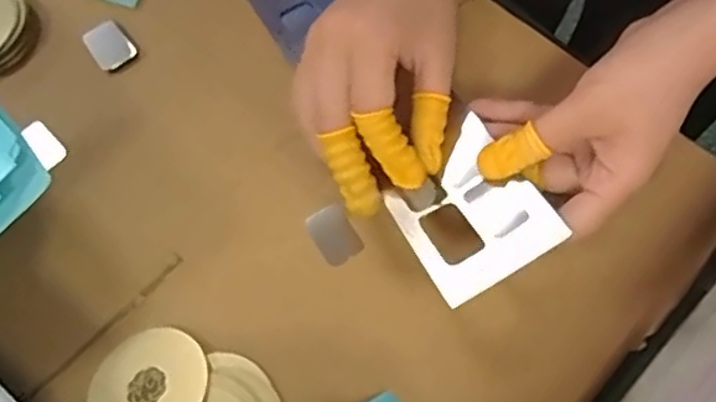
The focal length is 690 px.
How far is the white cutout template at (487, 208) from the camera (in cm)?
34.9
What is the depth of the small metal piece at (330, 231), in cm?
38.3
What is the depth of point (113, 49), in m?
0.434
